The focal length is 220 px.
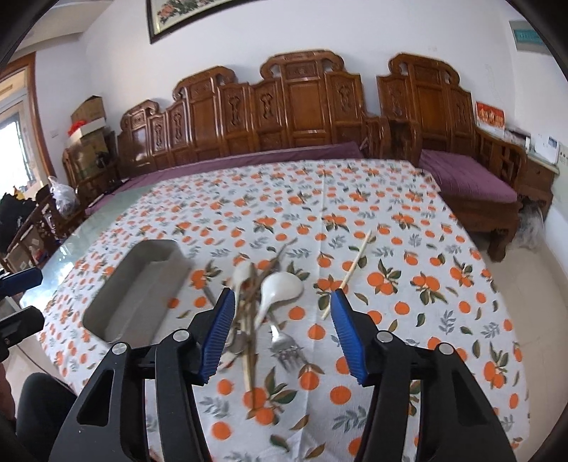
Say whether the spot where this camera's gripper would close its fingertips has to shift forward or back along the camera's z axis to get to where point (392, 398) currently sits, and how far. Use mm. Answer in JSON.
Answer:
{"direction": "back", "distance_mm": 84}

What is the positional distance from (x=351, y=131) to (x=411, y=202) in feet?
3.042

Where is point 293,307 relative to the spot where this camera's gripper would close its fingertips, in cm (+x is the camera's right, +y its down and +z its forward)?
(1.3, 5.2, 14.5)

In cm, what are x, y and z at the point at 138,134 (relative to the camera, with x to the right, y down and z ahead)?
(-127.5, -93.2, 146.2)

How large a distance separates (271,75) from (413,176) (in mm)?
1128

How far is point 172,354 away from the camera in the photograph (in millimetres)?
64

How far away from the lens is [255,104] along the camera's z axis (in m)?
1.210

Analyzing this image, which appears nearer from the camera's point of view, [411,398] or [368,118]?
[411,398]

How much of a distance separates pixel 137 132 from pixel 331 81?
64.37 inches

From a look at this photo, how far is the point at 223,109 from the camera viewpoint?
125.9 centimetres

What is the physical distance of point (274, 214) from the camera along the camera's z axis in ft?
1.510

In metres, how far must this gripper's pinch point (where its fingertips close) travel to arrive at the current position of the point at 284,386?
0.134

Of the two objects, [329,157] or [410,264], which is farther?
[329,157]

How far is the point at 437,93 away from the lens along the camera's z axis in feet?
2.880

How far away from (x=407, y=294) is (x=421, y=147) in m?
0.664

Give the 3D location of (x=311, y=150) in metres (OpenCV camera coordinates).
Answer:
(0.163, -0.511, 1.173)

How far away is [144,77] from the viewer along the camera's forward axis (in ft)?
3.914

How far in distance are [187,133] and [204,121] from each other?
0.169 metres

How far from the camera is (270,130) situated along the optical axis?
4.142 feet

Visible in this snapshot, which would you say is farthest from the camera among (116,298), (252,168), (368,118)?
(368,118)

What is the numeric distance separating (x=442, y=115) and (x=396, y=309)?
1.408m

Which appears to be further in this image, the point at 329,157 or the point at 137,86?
the point at 137,86

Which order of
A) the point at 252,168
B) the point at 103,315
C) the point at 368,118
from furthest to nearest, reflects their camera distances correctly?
the point at 368,118 > the point at 252,168 > the point at 103,315

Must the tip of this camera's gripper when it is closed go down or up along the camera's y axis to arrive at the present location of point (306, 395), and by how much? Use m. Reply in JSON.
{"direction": "down", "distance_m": 0.122}

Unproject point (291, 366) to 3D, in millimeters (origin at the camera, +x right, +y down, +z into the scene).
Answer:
(10, 138, 211)

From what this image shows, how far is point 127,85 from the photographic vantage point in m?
1.233

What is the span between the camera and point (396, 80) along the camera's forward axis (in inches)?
36.96
